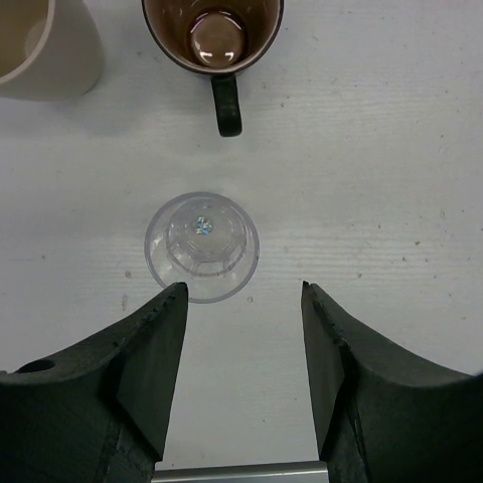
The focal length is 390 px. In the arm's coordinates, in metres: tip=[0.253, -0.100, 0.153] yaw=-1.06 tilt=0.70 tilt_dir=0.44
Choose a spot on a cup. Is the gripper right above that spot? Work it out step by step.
Cup: pixel (214, 37)
Spot straight below the gripper: (237, 249)
Error right in the picture ≈ -0.015 m
Error up in the picture ≈ 0.143 m
Picture right, in the arm's axes = (cos(yaw), sin(yaw)) = (cos(-1.06), sin(-1.06)) = (0.489, -0.872)
Picture up, in the arm's axes = (-sin(yaw), cos(yaw)) = (0.872, 0.489)
Move = error right × picture right + error up × picture up = -0.015 × (0.489, -0.872) + 0.143 × (0.872, 0.489) = (0.117, 0.083) m
New position = tip + move = (0.253, -0.100) + (0.117, 0.083) = (0.370, -0.017) m
Length of the move = √(0.117² + 0.083²) = 0.143 m
Lined up (within 0.02 m)? 0.143 ≥ 0.02, so no
